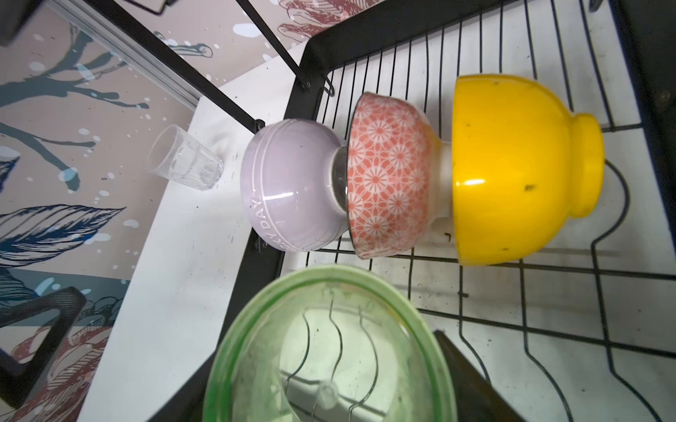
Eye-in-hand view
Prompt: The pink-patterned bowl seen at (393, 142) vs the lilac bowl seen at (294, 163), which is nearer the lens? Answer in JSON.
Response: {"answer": "pink-patterned bowl"}

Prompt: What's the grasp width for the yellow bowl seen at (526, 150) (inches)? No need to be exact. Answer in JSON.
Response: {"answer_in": 3}

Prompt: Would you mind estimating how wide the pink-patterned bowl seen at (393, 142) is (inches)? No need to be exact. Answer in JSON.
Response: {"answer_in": 2}

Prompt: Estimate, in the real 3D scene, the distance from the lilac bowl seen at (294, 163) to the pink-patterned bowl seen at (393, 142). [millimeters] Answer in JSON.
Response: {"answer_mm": 72}

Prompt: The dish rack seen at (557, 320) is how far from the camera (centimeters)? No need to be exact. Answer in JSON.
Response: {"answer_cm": 15}

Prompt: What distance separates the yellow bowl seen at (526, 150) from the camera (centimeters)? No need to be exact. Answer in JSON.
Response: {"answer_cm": 10}

